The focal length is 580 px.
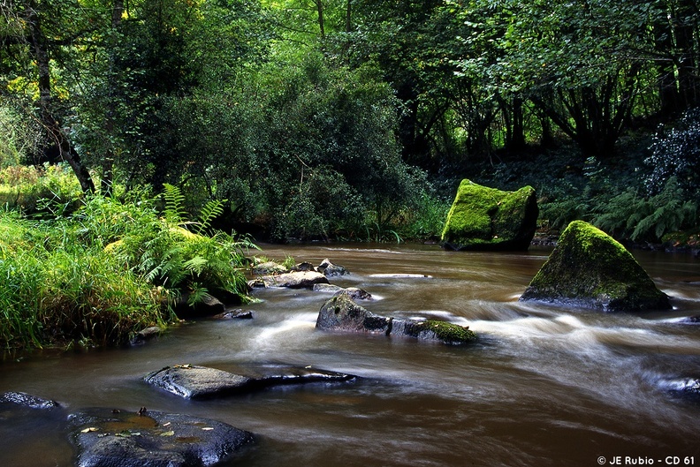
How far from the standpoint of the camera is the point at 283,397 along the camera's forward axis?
12.4ft

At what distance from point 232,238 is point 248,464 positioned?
5166 mm

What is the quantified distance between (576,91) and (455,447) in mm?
19849

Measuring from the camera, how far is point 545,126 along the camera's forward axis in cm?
2322

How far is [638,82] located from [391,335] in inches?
670

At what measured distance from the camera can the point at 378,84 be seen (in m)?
17.1

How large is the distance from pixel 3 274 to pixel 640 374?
5388 millimetres

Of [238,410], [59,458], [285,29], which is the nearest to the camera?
[59,458]

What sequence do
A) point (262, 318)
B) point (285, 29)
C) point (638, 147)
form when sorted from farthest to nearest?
point (285, 29), point (638, 147), point (262, 318)

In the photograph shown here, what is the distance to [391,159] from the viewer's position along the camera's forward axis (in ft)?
55.7

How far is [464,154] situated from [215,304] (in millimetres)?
20229

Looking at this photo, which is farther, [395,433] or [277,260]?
[277,260]

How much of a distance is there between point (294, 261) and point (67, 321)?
5.54 m

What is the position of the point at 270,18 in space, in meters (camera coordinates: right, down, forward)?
(-2.72, -7.40, 19.81)

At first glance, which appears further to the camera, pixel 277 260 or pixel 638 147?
pixel 638 147

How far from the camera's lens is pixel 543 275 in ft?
23.3

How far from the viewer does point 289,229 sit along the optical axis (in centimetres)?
1501

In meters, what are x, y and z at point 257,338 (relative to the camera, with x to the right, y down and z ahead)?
(-0.87, 0.99, 5.43)

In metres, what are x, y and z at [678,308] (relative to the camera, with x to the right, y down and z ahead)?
(3.82, 0.87, 6.71)

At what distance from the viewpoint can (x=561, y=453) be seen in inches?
116

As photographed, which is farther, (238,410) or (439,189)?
(439,189)

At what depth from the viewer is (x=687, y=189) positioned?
12273 mm

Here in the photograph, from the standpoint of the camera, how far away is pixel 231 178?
14.9 meters
